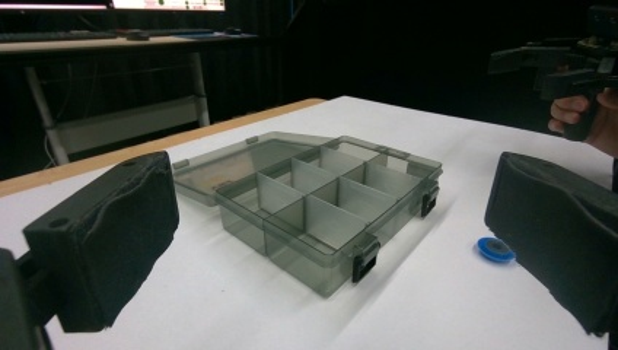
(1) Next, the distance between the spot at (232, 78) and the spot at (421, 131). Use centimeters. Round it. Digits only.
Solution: 177
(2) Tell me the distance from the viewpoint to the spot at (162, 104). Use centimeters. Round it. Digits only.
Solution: 165
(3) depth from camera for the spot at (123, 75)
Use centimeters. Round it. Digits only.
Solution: 167
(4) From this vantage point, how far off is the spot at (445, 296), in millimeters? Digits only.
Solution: 225
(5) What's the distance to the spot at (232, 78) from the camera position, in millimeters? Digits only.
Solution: 2092
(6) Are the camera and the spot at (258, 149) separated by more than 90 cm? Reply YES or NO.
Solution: NO
